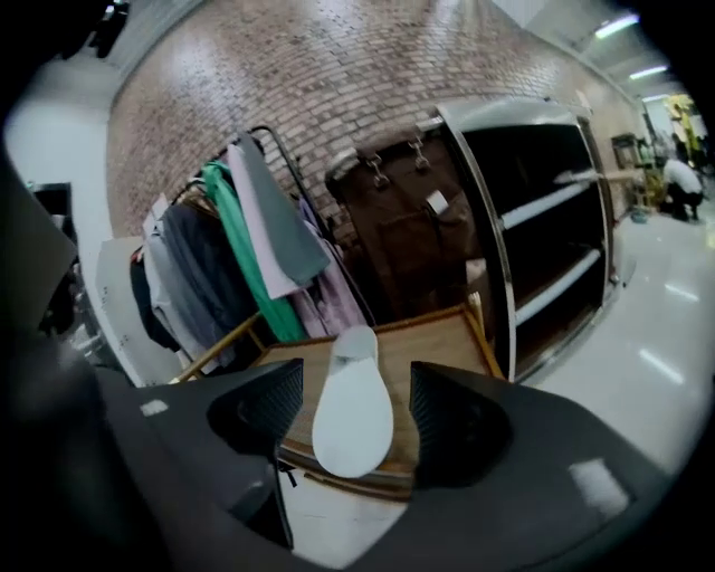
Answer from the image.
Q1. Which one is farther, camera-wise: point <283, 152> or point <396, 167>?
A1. point <283, 152>

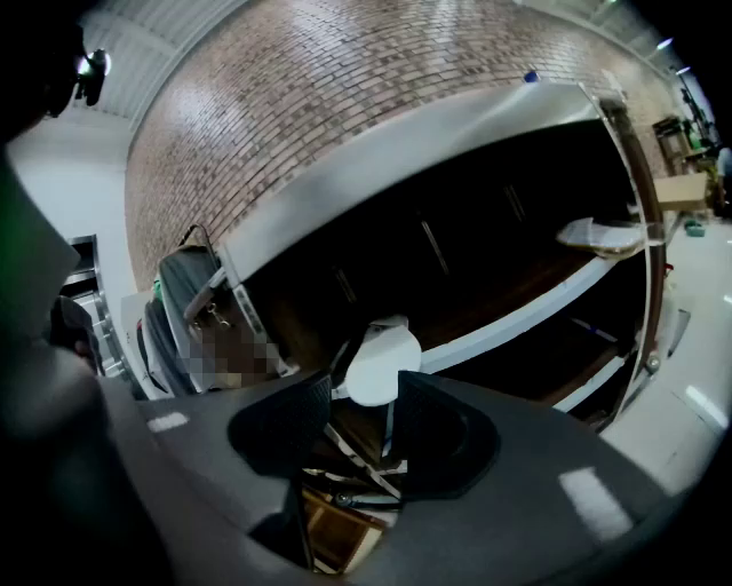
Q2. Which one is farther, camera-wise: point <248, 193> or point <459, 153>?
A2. point <248, 193>

